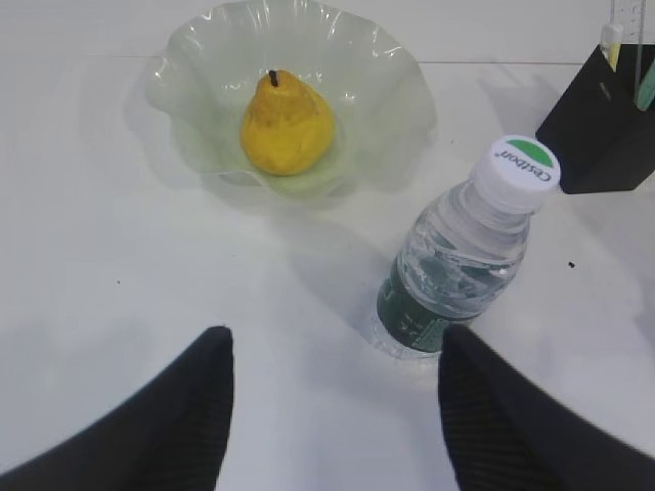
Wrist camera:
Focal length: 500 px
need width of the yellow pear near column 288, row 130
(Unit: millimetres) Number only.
66
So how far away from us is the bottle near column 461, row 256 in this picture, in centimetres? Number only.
24.2
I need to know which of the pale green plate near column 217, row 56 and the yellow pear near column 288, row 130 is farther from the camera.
pale green plate
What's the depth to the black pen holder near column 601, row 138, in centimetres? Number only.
39.4
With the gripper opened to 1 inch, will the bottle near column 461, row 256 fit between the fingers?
No.
